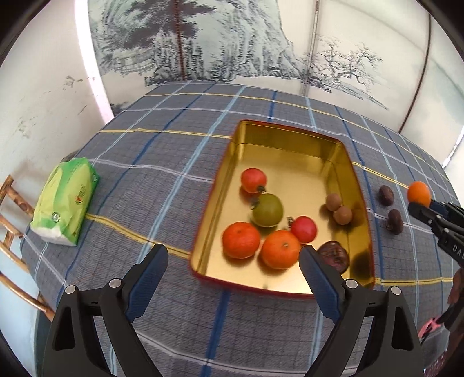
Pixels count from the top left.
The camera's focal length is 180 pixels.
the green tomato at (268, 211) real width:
3.4 centimeters
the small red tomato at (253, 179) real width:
3.2 centimeters
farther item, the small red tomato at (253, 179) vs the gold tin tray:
The gold tin tray
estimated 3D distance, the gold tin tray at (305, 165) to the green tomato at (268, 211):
13.7 centimeters
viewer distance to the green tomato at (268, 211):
18.5 centimeters
